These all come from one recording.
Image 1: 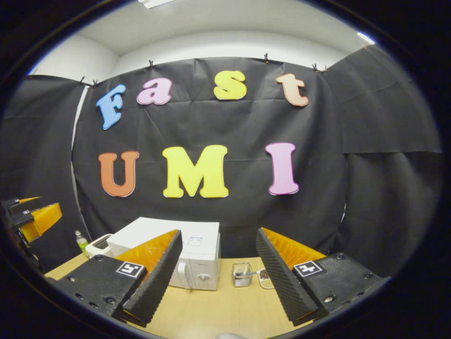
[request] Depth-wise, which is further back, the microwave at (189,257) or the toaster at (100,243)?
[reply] It would be the toaster.
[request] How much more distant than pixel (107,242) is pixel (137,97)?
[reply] Pixel (137,97) is 36.3cm farther back.
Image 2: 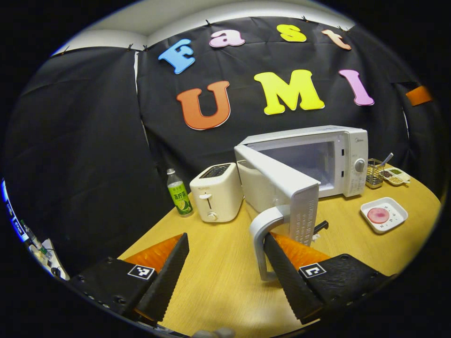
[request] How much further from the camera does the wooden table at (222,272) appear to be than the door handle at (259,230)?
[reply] About 11.5cm further away.
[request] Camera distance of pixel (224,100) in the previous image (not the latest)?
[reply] 76.8cm, roughly.
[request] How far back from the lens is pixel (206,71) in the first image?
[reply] That's 75.3cm.
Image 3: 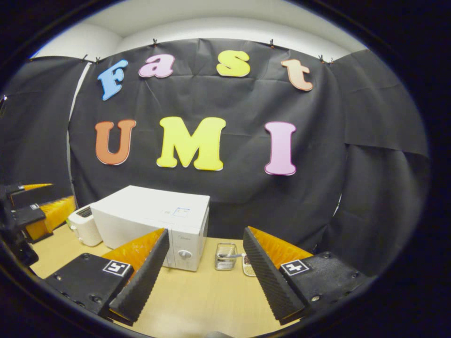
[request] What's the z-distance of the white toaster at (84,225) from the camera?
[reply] Roughly 34.7cm from the viewpoint.
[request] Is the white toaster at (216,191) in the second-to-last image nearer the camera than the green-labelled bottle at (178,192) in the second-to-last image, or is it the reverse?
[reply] The white toaster.
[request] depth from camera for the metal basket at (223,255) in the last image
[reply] Roughly 52.6cm from the viewpoint.
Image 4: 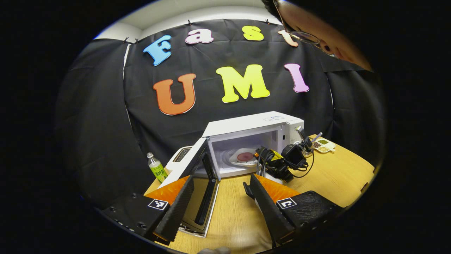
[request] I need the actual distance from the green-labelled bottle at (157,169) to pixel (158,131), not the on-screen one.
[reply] About 37.0cm, straight-line.
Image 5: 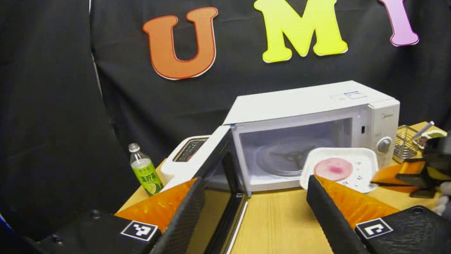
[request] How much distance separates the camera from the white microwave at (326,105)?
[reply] About 39.8cm from the camera.
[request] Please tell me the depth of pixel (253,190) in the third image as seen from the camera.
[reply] About 77.0cm.
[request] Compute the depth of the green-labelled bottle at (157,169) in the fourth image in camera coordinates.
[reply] Looks like 38.6cm.
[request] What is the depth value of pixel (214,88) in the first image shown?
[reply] Depth: 76.1cm.
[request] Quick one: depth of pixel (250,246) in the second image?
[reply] I'd say 31.2cm.
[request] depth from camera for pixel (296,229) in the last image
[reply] 37.3cm.
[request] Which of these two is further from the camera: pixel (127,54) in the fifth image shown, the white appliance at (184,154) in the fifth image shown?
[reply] Pixel (127,54) in the fifth image shown sits farther back.
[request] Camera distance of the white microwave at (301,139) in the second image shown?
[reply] That's 35.1cm.
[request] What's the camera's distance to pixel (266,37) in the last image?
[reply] The camera is 66.7cm from pixel (266,37) in the last image.
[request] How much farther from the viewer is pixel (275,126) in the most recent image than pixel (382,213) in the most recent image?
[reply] My estimate is 32.1cm.
